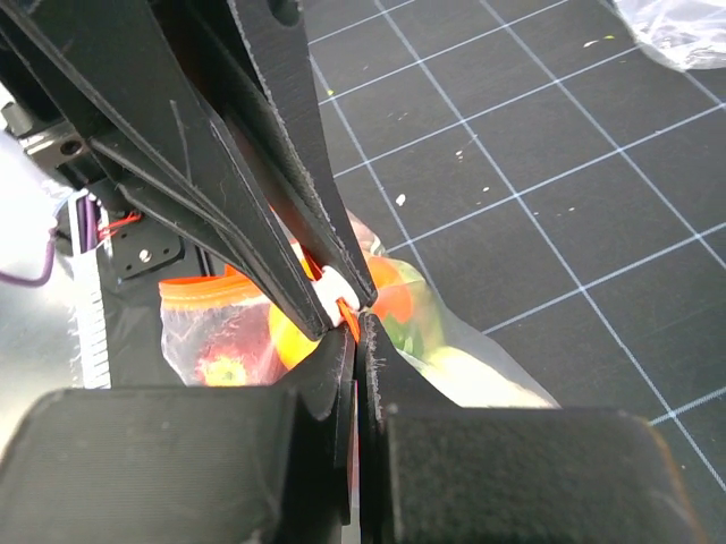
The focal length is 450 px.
Of the surface at <120, 269> and the surface at <632, 316>, the one farther from the camera is the surface at <120, 269>.
The distance of the surface at <193, 264> from the surface at <676, 213> is about 17 inches.
The surface at <623, 212> and the surface at <632, 316> sit about 4 inches from each other.
Between the surface at <236, 489> and the surface at <676, 213>, the one more in the foreground is the surface at <236, 489>.
Along the camera's viewing axis, the surface at <193, 264> is 17 inches out.
Looking through the camera, the surface at <623, 212> is about 15 inches away.
The surface at <305, 245> appears at a camera distance of 5 inches.
The 3D distance between the surface at <305, 245> and the surface at <236, 489> comes to 4 inches.
